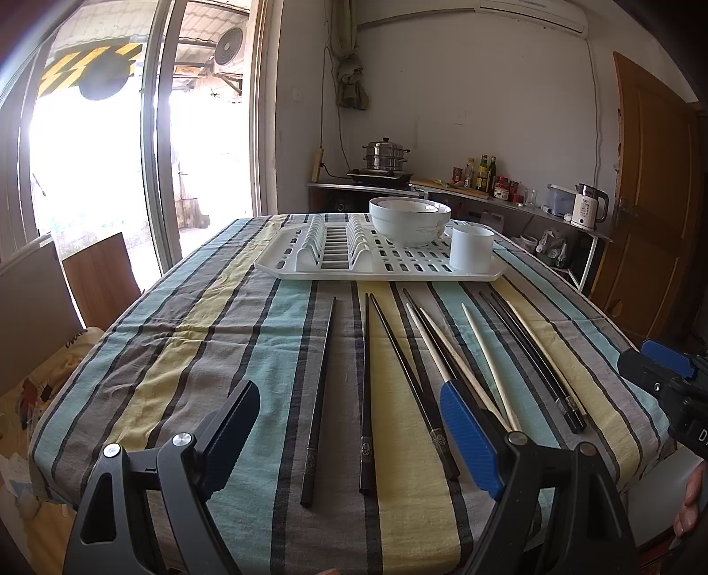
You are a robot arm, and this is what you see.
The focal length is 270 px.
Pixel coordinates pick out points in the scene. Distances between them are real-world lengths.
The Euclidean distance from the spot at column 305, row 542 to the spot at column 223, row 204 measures 253 cm.
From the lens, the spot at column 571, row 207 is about 111 cm away.
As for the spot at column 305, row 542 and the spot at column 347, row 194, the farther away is the spot at column 347, row 194.
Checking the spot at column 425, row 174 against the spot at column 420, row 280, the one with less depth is the spot at column 420, row 280.
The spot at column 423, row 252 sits 47 cm from the camera.
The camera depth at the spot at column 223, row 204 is 211 cm.
